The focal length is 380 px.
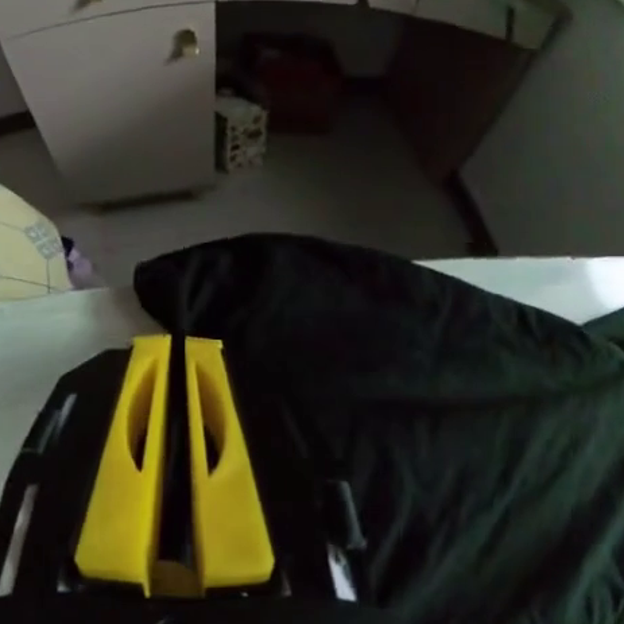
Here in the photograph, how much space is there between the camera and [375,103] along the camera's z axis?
1660 mm

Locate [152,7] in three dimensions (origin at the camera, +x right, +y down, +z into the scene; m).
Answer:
(-0.268, -0.638, 0.584)

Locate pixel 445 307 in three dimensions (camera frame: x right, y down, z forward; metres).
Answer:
(0.081, -0.003, 0.227)

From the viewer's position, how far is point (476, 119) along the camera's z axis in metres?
1.226

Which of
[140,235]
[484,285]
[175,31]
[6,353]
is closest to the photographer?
[6,353]

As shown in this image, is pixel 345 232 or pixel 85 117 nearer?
pixel 85 117

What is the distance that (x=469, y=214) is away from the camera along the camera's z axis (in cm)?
145.3

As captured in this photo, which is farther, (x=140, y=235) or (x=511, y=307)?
(x=140, y=235)

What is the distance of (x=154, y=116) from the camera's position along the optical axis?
2.790ft

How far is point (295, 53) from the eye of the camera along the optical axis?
1.301 m

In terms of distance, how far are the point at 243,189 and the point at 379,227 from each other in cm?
50.8

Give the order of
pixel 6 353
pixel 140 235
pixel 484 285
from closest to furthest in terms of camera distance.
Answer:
pixel 6 353, pixel 484 285, pixel 140 235

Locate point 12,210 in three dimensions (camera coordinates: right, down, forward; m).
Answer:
(-0.477, -0.183, 0.473)

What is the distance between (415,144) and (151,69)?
46.08 inches

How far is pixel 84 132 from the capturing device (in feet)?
2.639

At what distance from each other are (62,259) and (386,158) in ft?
4.385

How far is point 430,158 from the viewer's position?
1506mm

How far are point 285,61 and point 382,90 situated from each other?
575mm

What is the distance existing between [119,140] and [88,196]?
0.262 metres

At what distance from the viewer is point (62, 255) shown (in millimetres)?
563

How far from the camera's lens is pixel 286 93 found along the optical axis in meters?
1.289

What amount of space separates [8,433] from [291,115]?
147.2 cm

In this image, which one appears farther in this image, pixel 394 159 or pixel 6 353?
pixel 394 159
